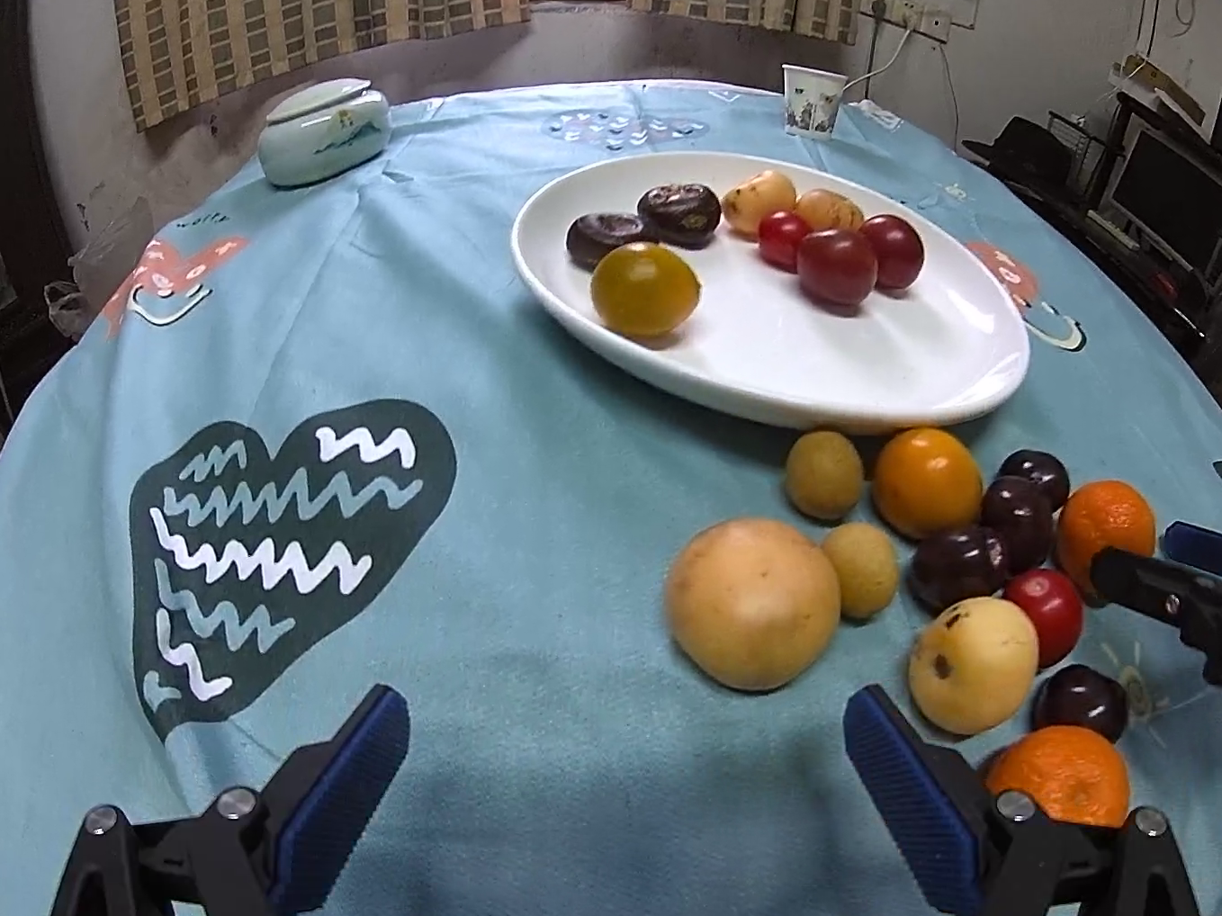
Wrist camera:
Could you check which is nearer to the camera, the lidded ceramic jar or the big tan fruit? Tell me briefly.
Looks like the big tan fruit.
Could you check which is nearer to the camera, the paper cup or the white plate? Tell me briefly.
Looks like the white plate.
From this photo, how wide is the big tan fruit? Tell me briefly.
Maybe 4.4 cm.
